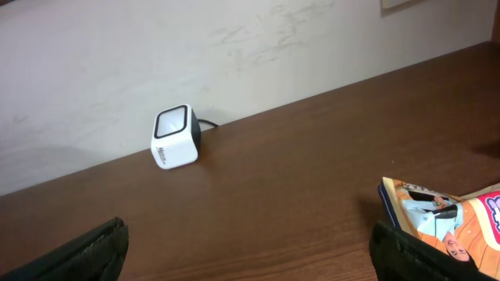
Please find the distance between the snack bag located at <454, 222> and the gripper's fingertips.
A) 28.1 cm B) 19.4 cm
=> B)
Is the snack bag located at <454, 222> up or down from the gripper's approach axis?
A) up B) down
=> B)
